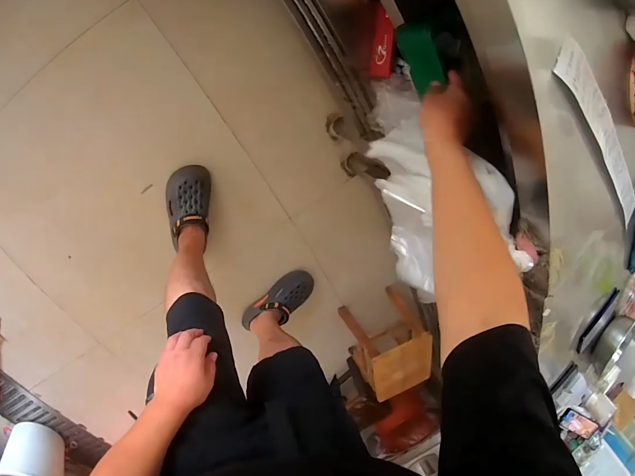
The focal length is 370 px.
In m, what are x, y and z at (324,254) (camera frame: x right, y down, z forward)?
(0.023, 0.052, 1.204)

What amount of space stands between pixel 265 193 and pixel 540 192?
806mm

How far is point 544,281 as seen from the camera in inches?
17.03

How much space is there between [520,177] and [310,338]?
3.602ft

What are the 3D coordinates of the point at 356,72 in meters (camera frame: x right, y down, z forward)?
(0.103, -0.381, 0.787)

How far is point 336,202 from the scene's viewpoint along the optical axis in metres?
1.142

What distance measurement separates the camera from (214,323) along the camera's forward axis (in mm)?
672

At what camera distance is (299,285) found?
3.865 ft

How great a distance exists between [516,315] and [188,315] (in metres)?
0.570

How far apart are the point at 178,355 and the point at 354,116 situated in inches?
25.95

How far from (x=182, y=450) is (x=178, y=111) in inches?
31.01

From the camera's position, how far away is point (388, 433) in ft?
4.704

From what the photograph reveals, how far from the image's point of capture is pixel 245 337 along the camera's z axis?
3.846ft

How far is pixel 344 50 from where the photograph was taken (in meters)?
0.752

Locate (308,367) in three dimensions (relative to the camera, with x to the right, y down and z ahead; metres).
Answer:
(-0.014, 0.282, 0.767)

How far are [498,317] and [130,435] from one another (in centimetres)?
43.8

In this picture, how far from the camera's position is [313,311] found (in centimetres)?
128.9

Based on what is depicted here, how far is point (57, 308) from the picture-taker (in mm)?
948
